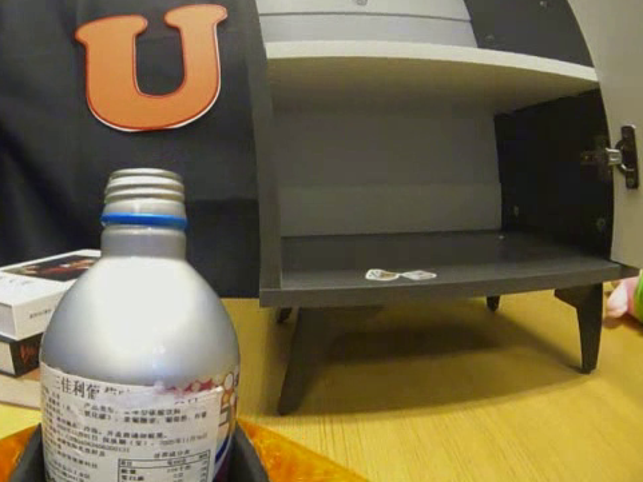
- Estimate how far from the lens the spot at column 246, row 186 is. Use millimeters. Spell it out.
- Six hundred ninety-two millimetres.
- Give me the range from the camera to the spot at column 185, row 96. Use millimeters. Spell it out.
- Six hundred seventy-five millimetres.
- What is the true 3D distance from the spot at column 137, row 245 to the spot at column 246, row 186 (millimeters)? Spell it out.
- Six hundred five millimetres.
